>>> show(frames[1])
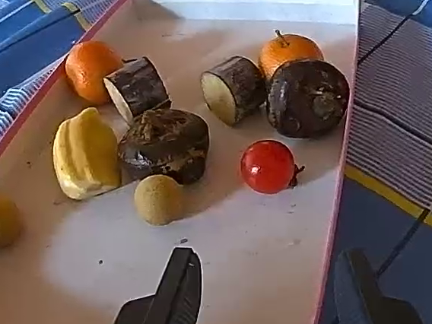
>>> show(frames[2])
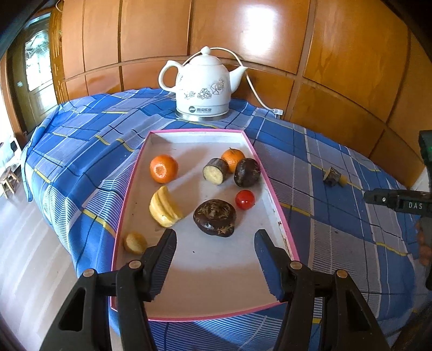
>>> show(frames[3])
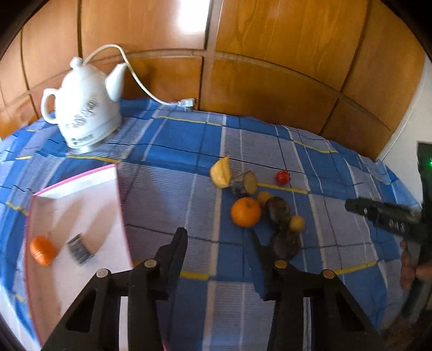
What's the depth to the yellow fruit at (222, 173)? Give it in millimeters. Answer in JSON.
{"answer_mm": 248}

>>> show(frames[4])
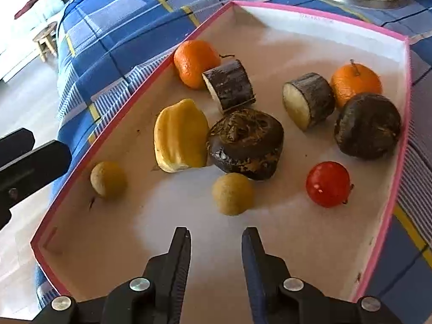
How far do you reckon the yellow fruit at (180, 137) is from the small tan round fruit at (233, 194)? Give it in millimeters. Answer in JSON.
{"answer_mm": 52}

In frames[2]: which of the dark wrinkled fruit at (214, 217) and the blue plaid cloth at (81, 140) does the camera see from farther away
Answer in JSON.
{"answer": "blue plaid cloth"}

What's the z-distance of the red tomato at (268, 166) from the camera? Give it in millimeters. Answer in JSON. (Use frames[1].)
{"answer_mm": 220}

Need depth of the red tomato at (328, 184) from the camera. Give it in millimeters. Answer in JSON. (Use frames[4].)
{"answer_mm": 130}

